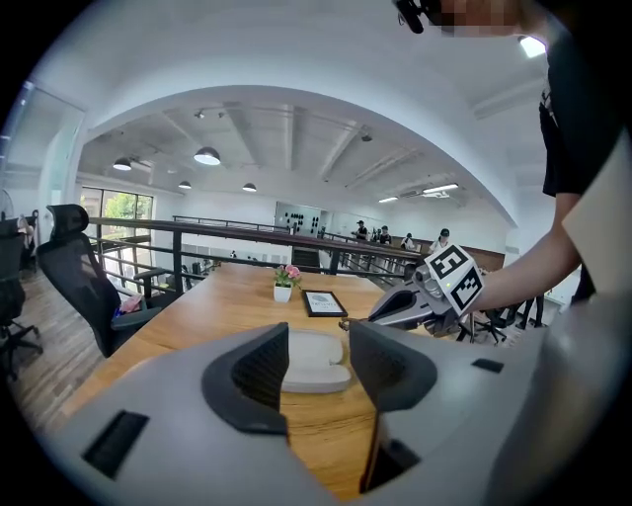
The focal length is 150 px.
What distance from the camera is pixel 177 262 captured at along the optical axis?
946 mm

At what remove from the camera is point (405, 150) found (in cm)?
301.0

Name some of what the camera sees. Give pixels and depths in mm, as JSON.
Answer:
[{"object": "case", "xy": [314, 363], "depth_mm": 280}]

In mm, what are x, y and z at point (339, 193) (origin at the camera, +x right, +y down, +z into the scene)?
(900, -2246, 5569)

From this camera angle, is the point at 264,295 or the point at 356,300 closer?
the point at 264,295

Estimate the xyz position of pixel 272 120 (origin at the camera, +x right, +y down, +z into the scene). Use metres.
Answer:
(-1.092, -3.242, 2.917)

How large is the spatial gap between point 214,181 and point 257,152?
2.173m

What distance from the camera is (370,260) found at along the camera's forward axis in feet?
9.285

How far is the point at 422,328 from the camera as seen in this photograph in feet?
1.594

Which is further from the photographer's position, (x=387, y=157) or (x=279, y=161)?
(x=279, y=161)

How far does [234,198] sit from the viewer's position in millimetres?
5282

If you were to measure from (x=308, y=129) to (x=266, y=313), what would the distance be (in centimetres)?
446.4

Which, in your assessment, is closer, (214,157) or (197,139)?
(214,157)

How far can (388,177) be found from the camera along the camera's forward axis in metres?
4.765

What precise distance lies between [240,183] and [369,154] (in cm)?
472.1

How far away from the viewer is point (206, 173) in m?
4.821

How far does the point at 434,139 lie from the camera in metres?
1.090

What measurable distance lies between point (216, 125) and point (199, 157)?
1.813 m
